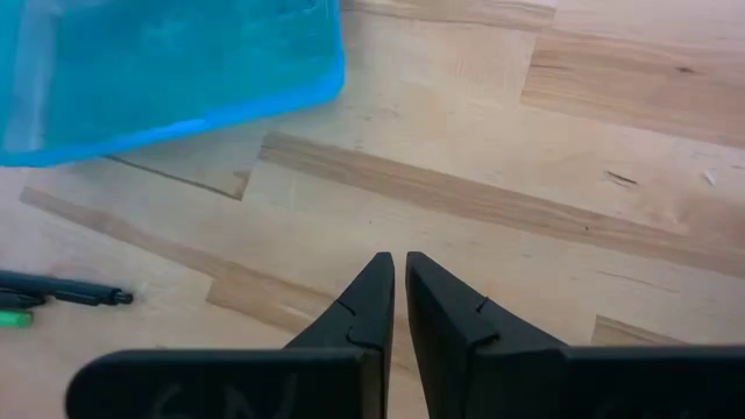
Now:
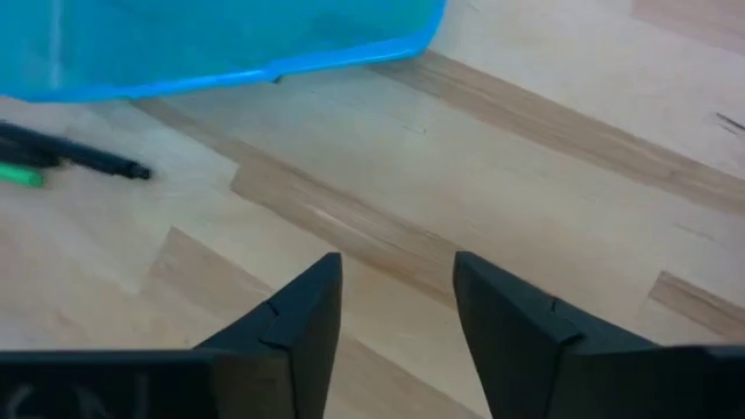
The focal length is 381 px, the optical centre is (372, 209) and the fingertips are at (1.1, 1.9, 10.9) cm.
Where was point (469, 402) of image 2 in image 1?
out of view
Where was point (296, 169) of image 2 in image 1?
[265, 274]
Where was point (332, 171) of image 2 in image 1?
[296, 270]
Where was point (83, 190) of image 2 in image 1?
[68, 323]
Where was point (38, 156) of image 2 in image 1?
[27, 297]
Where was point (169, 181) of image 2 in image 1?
[150, 302]
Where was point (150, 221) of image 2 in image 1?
[135, 343]
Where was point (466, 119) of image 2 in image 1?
[403, 206]
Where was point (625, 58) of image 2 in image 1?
[525, 138]
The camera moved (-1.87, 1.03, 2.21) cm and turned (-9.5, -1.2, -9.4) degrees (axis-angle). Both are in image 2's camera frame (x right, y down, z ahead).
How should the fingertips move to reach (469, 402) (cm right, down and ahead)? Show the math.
In image 1: out of view, so can't triangulate
Depth by eye: about 16.1 cm
Right of the camera = (x - centre x) * depth / focal length = (469 - 372) * 16.1 / 381 = 4.1 cm
Down from the camera = (y - centre y) * depth / focal length = (402 - 209) * 16.1 / 381 = 8.2 cm
From the fingertips = (right, down, depth) - fingertips = (4.1, 8.2, 16.1) - (1.1, 1.9, 10.9) = (3.0, 6.3, 5.2) cm
Between the fingers? no
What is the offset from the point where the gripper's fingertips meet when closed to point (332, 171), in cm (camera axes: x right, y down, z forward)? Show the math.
In image 1: (296, 270)
Lens distortion: small
Without the rotation = (296, 270) rotated by (9.5, 1.2, 9.4) degrees = (301, 194)
Parallax in x = 301 - 332 = -31 px
Pixels from centre = 301 - 372 = -71 px
Depth = (focal length * move right - pixels from centre * move ahead) / parallax = (381 * (-1.87) - (-71) * 2.21) / (-31) = (-712.47 - (-156.91)) / (-31) = -555.56 / (-31) = 17.9 cm
Right of the camera = (x - centre x) * depth / focal length = (332 - 372) * 17.9 / 381 = -1.9 cm
Down from the camera = (y - centre y) * depth / focal length = (171 - 209) * 17.9 / 381 = -1.8 cm
From the fingertips = (right, down, depth) - fingertips = (-1.9, -1.8, 17.9) - (1.1, 1.9, 10.9) = (-3.0, -3.7, 7.0) cm
Between the fingers? no
